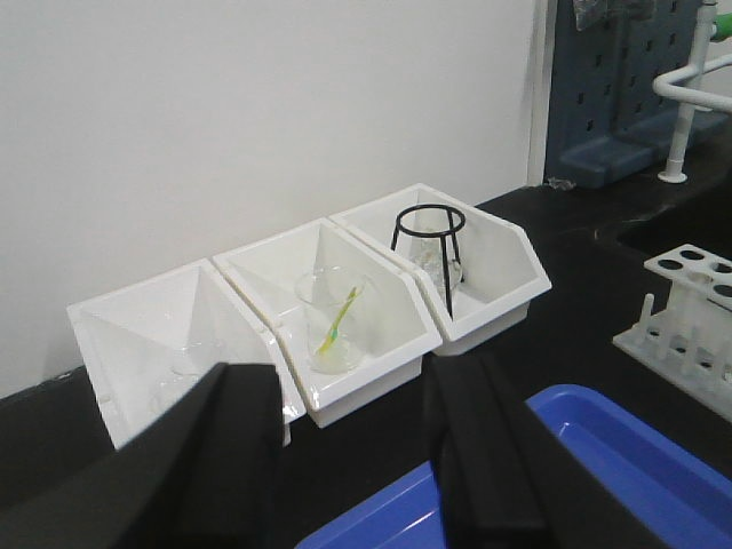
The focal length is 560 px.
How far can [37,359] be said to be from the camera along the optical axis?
0.668 metres

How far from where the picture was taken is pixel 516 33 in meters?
0.886

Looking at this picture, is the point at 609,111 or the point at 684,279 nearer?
the point at 684,279

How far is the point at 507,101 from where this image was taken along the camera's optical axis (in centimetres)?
93.1

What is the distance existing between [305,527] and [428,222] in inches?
15.08

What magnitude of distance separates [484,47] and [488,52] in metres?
0.013

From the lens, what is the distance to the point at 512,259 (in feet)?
2.251

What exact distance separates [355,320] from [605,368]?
27.7 centimetres

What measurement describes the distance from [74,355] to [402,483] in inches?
17.37

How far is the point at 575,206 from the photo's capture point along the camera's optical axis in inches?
37.36

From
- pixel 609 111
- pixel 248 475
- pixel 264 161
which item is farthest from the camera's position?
pixel 609 111

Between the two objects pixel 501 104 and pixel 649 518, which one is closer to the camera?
pixel 649 518

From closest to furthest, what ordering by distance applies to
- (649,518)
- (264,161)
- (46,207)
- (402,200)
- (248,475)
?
1. (248,475)
2. (649,518)
3. (46,207)
4. (264,161)
5. (402,200)

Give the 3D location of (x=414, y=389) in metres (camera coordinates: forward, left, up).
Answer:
(0.609, -0.060, -0.148)

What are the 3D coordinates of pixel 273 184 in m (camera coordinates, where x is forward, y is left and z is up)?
(0.753, 0.112, 0.088)

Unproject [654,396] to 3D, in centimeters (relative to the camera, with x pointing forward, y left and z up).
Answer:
(58.1, -29.8, -14.6)

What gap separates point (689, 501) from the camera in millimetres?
474

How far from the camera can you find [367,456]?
540mm

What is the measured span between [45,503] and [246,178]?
0.679 metres

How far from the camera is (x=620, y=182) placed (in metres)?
1.006

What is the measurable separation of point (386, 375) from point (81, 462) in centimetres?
31.4

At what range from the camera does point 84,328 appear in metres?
0.572

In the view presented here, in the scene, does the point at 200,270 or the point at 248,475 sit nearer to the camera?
the point at 248,475
